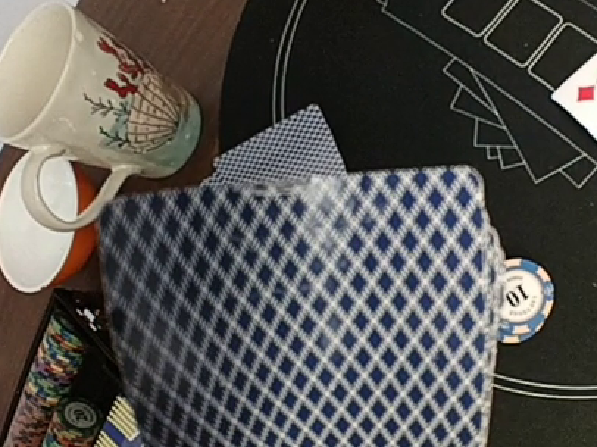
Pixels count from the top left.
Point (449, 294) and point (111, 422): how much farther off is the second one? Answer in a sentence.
From the camera, point (111, 422) is more distant than point (449, 294) by 26.3 centimeters.
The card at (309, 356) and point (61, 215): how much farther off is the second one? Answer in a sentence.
From the camera, point (61, 215) is more distant than the card at (309, 356) by 30.0 centimeters.
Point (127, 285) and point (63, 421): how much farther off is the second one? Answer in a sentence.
From the camera, point (63, 421) is more distant than point (127, 285) by 26.9 centimeters.
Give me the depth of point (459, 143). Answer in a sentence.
In camera coordinates, point (459, 143) has a depth of 28.0 centimeters.
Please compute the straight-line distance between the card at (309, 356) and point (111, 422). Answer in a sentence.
Going straight from the card at (309, 356) to point (111, 422) covers 32.4 centimeters.
